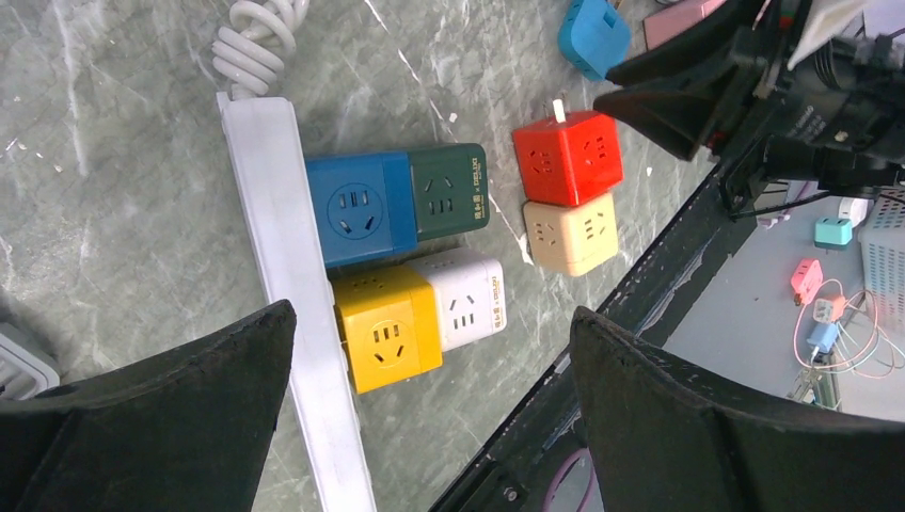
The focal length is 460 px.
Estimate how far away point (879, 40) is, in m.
0.243
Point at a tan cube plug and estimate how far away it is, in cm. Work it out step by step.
Position in the image: (573, 237)
Edges: (529, 241), (616, 231)
Apparent size = sqrt((616 - 529)^2 + (241 - 231)^2) = 88 px
Physical size: about 7.2 cm
Depth = focal length * physical size / apparent size = 460 * 7.2 / 88 = 37.6 cm
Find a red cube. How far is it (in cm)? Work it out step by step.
Position in the image: (567, 152)
Edges: (519, 170), (619, 150)
Apparent size = sqrt((619 - 519)^2 + (170 - 150)^2) = 102 px
Physical size: about 7.9 cm
Depth = focal length * physical size / apparent size = 460 * 7.9 / 102 = 35.6 cm
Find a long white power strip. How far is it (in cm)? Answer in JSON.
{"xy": [258, 117], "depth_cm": 20.5}
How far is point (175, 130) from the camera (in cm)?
25.7
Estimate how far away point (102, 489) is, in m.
0.067
